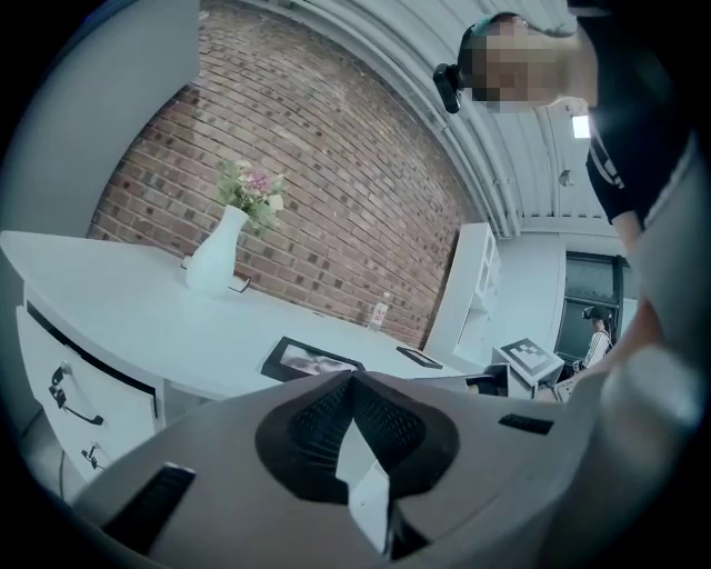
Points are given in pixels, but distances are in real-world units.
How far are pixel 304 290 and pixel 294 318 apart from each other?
0.950ft

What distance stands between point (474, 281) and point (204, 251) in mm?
1561

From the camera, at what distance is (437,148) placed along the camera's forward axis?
1.250 m

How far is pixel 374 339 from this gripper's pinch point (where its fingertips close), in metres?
0.617

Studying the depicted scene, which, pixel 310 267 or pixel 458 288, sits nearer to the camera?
pixel 310 267

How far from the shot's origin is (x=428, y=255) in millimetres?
1277

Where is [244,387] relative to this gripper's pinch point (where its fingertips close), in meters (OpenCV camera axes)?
(-0.126, 0.058, 0.030)

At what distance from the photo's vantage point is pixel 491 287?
62.56 inches

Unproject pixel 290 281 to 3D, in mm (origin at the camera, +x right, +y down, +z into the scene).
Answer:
(-302, -1, 733)

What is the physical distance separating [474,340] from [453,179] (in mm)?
1745

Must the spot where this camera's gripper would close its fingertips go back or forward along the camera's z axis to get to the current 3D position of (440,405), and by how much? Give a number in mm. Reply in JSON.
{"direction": "back", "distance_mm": 57}

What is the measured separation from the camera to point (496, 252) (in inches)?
60.42

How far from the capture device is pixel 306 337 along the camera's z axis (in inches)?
14.83

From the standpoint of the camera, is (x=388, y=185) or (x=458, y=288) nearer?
(x=388, y=185)

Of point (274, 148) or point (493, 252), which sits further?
point (493, 252)

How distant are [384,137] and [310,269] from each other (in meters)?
1.010

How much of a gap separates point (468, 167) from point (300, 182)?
1.732 metres

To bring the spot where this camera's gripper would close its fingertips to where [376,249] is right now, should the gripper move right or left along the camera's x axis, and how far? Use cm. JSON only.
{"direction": "right", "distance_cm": 10.5}

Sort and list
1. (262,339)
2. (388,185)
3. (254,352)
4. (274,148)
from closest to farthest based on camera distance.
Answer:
(254,352)
(262,339)
(274,148)
(388,185)

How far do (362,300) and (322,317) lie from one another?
0.310 metres

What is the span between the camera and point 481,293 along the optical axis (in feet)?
4.194

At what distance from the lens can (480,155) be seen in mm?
1160

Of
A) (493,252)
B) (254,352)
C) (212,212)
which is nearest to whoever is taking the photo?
(254,352)

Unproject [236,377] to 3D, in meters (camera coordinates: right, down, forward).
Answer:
(-0.133, 0.105, 0.146)

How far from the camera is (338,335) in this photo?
52.9 cm

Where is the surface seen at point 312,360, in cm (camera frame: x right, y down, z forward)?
(-7.0, 12.5, 24.6)

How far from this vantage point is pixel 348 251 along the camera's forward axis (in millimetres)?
879
